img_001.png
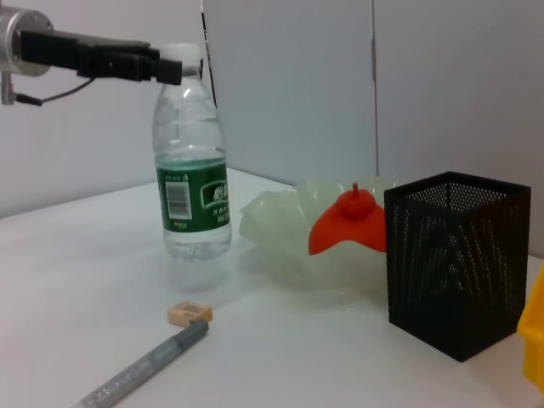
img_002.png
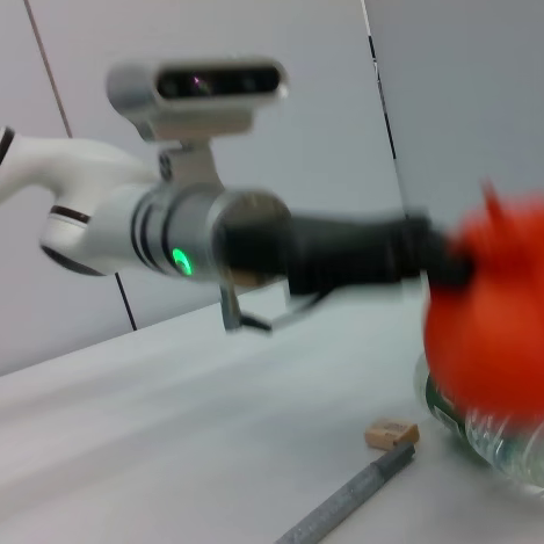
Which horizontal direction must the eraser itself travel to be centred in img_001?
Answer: Right.
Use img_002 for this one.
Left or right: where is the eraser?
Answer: Right.
